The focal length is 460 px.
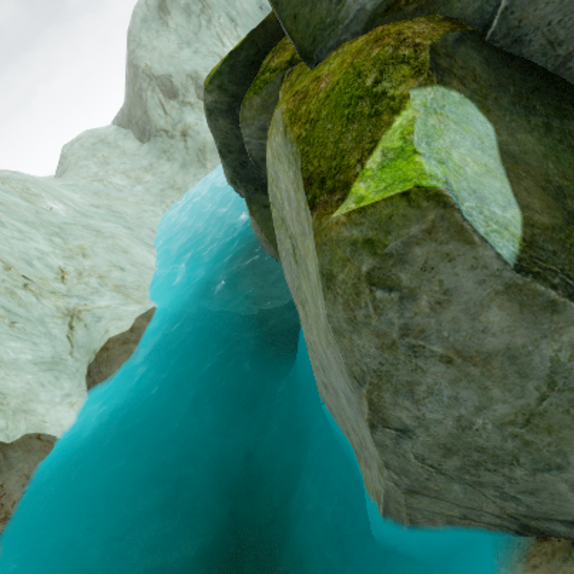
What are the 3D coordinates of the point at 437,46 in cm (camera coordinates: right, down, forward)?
(140, -229, 476)

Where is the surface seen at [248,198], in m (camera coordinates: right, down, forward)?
(-1.17, -2.45, 12.97)

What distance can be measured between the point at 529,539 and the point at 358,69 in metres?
6.22

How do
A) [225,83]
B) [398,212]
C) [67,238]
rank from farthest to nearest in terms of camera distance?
[67,238], [225,83], [398,212]

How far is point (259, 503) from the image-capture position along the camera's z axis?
1369cm

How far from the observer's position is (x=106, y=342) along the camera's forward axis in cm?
1722

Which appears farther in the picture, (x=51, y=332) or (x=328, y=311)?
(x=51, y=332)

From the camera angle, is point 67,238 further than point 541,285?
Yes

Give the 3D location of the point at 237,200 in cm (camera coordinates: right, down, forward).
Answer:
(-385, -623, 3341)

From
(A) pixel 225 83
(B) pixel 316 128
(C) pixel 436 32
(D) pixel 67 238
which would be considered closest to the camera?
(C) pixel 436 32

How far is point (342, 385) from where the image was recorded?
6.38 m

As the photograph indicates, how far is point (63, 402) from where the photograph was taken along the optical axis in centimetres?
1586

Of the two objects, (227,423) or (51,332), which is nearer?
(227,423)

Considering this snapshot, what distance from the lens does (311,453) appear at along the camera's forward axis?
39.8 ft

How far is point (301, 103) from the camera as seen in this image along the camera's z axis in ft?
18.9

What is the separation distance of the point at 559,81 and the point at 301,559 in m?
11.1

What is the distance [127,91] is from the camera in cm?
3917

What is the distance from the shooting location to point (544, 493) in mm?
5272

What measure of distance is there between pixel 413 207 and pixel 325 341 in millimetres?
2524

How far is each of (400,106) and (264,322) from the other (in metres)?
18.8

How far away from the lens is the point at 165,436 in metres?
15.2

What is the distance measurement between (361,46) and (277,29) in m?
5.71

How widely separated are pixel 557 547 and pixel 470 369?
3.06 metres
